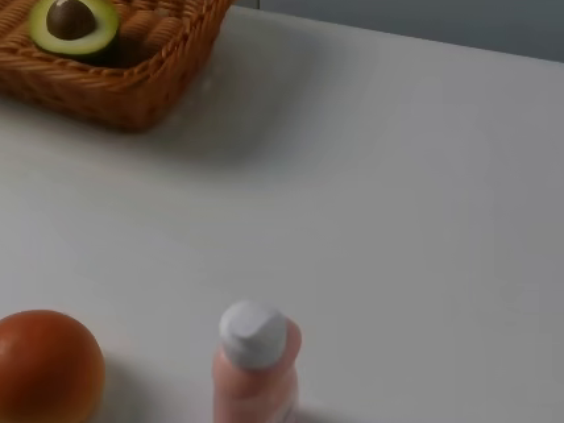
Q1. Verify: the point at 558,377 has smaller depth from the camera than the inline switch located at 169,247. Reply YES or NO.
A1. I don't see an inline switch.

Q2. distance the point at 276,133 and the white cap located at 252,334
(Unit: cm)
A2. About 28.5cm

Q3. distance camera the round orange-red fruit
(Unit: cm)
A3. About 36.6cm

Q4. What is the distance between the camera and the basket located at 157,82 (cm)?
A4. About 52.7cm

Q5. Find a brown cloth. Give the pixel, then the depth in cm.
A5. No brown cloth in view, so I can't say.

